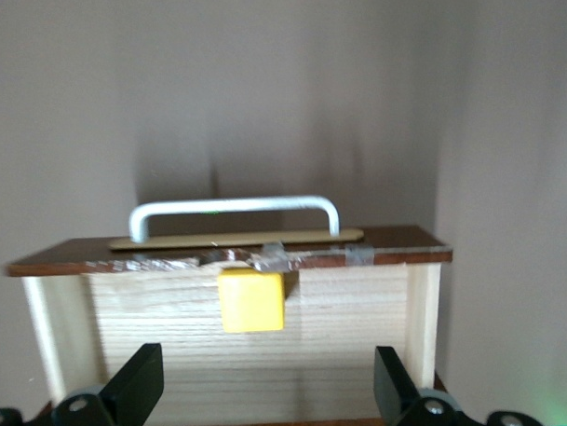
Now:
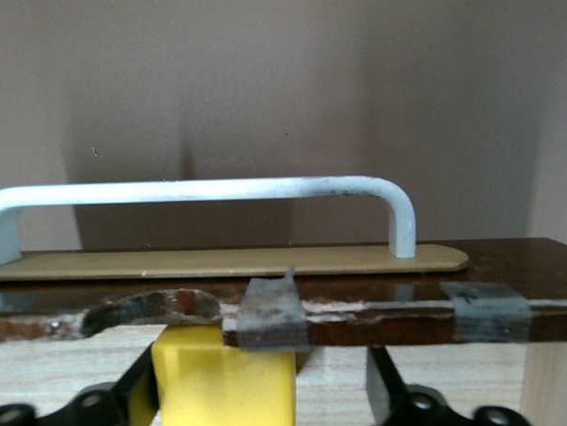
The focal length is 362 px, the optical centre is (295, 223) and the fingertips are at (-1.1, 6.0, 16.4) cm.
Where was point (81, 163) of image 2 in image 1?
[145, 180]
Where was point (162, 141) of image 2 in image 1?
[198, 165]
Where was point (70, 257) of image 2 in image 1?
[176, 237]
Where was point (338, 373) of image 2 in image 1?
[308, 298]
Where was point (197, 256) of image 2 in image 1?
[235, 236]
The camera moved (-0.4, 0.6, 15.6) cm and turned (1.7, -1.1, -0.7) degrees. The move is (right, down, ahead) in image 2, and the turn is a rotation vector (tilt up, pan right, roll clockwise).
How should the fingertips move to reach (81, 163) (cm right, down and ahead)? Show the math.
In image 1: (145, 180)
Lens distortion: small
Corrected for the turn = (145, 180) rotated by (-1.7, 1.1, 0.7) degrees = (154, 189)
Shift in x = 154 - 81 = 73 px
Pixels from centre = 154 - 295 = -141 px
Depth = (focal length * move right - pixels from centre * move ahead) / shift = (362 * (-0.4) - (-141) * 15.6) / 73 = (-144.8 - (-2199.6)) / 73 = 2054.8 / 73 = 28.1 cm
Right of the camera: about -16.8 cm
Down from the camera: about -4.7 cm
From the fingertips = (right, down, depth) - fingertips = (-16.8, -4.7, 28.1) - (-1.1, 6.0, 16.4) = (-15.7, -10.7, 11.7) cm
Would the fingertips close on that exact spot? no
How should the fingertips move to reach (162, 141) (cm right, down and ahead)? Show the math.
In image 1: (198, 165)
Lens distortion: small
Corrected for the turn = (198, 165) rotated by (-1.7, 1.1, 0.7) degrees = (206, 175)
Shift in x = 206 - 162 = 44 px
Pixels from centre = 206 - 295 = -89 px
Depth = (focal length * move right - pixels from centre * move ahead) / shift = (362 * (-0.4) - (-89) * 15.6) / 44 = (-144.8 - (-1388.4)) / 44 = 1243.6 / 44 = 28.3 cm
Right of the camera = (x - centre x) * depth / focal length = (162 - 295) * 28.3 / 362 = -10.4 cm
Down from the camera = (y - centre y) * depth / focal length = (141 - 223) * 28.3 / 362 = -6.4 cm
From the fingertips = (right, down, depth) - fingertips = (-10.4, -6.4, 28.3) - (-1.1, 6.0, 16.4) = (-9.3, -12.4, 11.9) cm
Would the fingertips close on that exact spot? no
